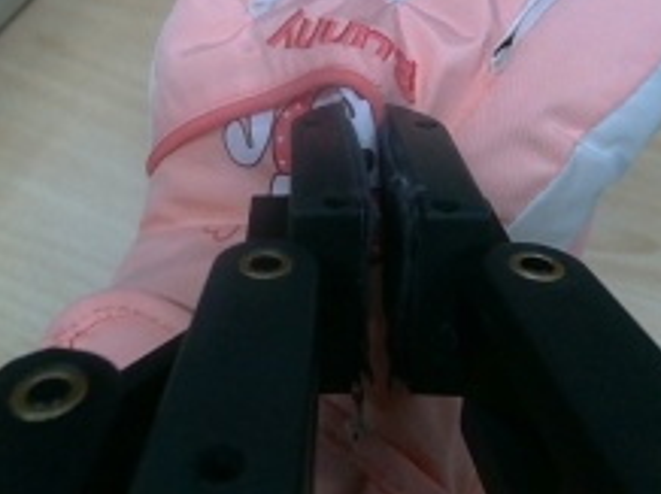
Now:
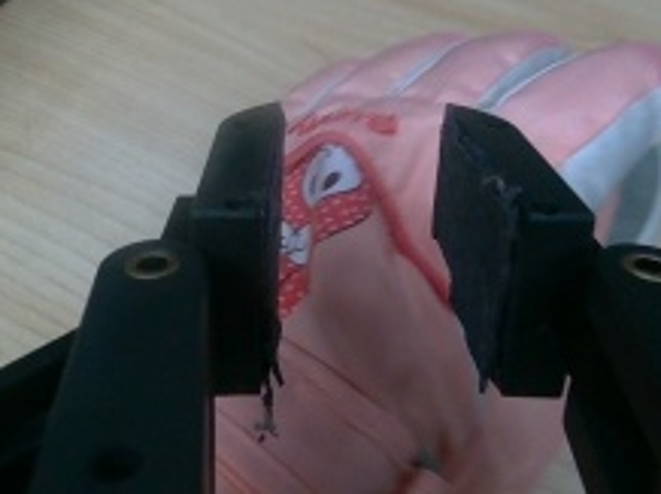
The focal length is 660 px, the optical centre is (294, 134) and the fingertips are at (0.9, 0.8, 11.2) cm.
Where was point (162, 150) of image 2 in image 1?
[120, 213]
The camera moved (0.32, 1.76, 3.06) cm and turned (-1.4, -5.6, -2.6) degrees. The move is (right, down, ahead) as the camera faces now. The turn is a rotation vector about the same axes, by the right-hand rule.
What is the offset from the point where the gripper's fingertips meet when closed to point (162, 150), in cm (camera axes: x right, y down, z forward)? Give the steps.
In image 1: (120, 213)
Lens distortion: small
With the camera's turn undone = (120, 213) rotated by (1.4, 5.6, 2.6) degrees = (185, 189)
Shift in y = 189 − 150 = 39 px
Pixels from centre = 189 − 134 = 55 px
Depth = (focal length × move down − pixels from centre × move ahead) ÷ shift = (660 × 1.76 − 55 × 3.06) ÷ 39 = (1161.6 − 168.3) ÷ 39 = 993.3 ÷ 39 = 25.5 cm
Right of the camera = (x − centre x) × depth ÷ focal length = (162 − 294) × 25.5 ÷ 660 = -5.1 cm
Down from the camera = (y − centre y) × depth ÷ focal length = (150 − 134) × 25.5 ÷ 660 = 0.6 cm
Offset = (right, down, depth) − fingertips = (-5.1, 0.6, 25.5) − (0.9, 0.8, 11.2) = (-6.0, -0.2, 14.3) cm
If I closed now, would that point be between the fingertips? no
